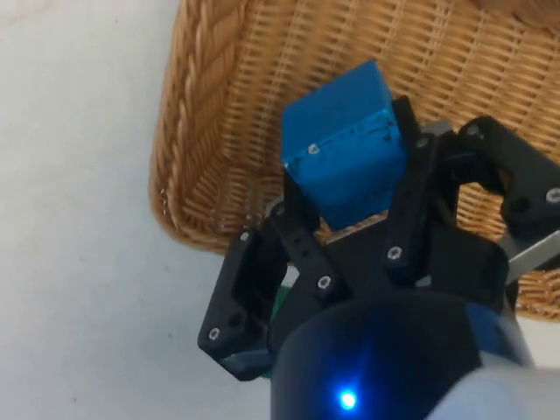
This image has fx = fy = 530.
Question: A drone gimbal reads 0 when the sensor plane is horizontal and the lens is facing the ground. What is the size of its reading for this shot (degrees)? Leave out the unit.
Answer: 34

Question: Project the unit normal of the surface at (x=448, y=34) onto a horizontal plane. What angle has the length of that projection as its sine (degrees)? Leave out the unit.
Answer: 4

